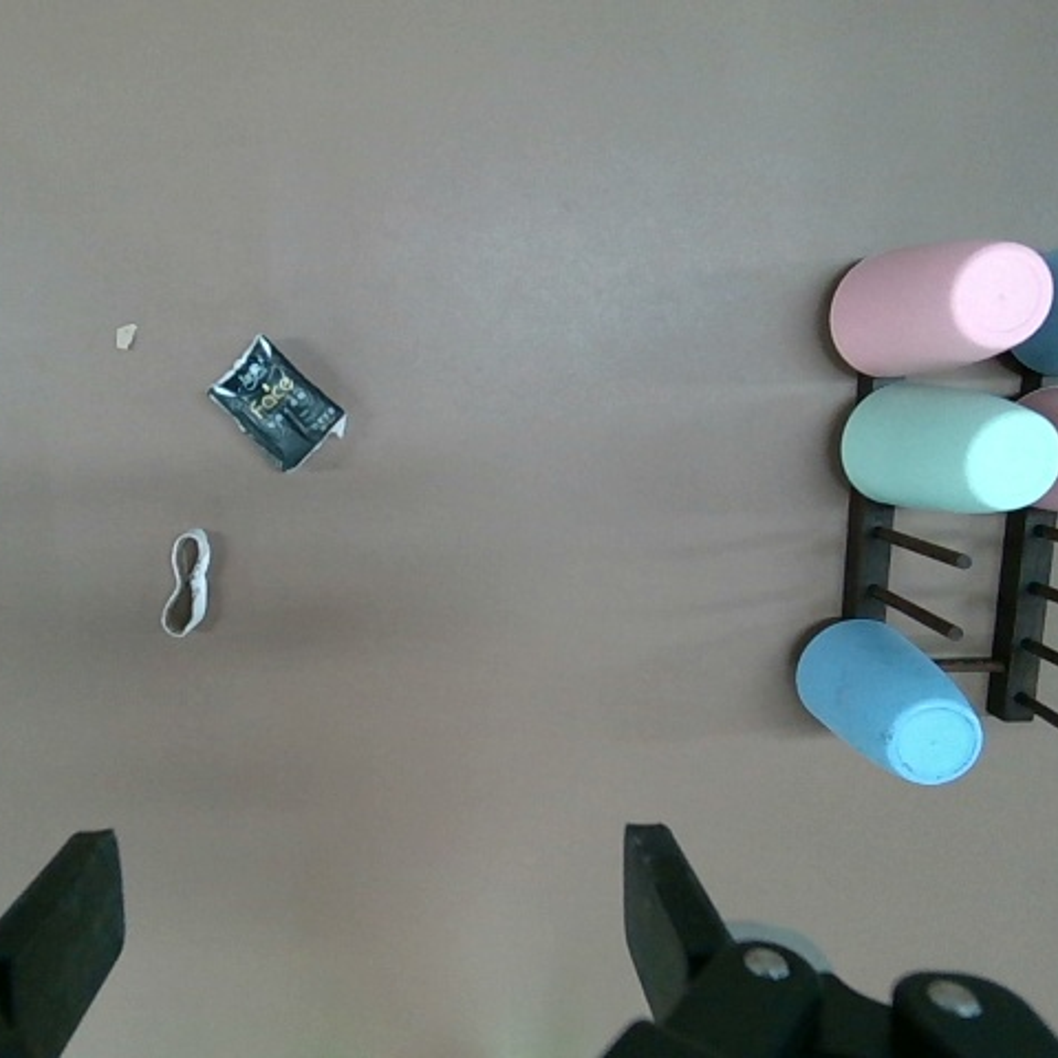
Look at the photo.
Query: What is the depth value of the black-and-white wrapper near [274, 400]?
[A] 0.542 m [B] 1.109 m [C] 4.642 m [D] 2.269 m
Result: A
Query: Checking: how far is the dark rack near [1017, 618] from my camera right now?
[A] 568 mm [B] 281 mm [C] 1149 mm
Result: A
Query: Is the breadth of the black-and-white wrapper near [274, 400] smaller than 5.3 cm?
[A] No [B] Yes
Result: A
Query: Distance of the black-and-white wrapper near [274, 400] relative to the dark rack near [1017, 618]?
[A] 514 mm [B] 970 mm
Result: A
